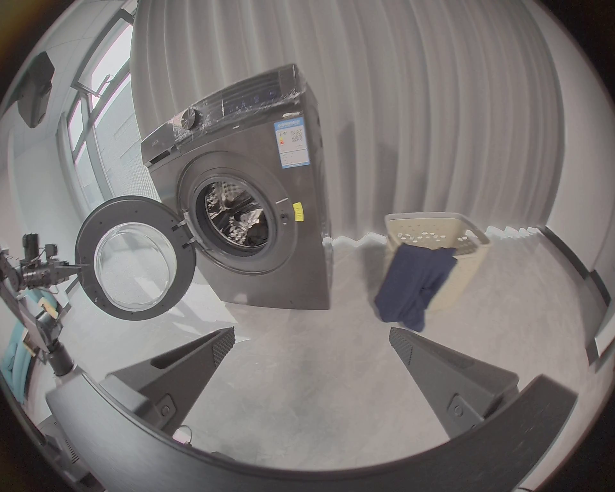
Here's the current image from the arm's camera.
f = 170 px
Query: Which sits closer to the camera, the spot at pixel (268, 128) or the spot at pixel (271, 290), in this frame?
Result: The spot at pixel (268, 128)
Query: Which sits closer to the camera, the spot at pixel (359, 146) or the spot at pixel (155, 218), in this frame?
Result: The spot at pixel (155, 218)
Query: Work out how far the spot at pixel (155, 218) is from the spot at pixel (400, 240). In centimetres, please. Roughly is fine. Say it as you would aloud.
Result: Ninety-six centimetres
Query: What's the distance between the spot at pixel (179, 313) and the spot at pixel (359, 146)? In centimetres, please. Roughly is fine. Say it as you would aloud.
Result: One hundred thirty-eight centimetres
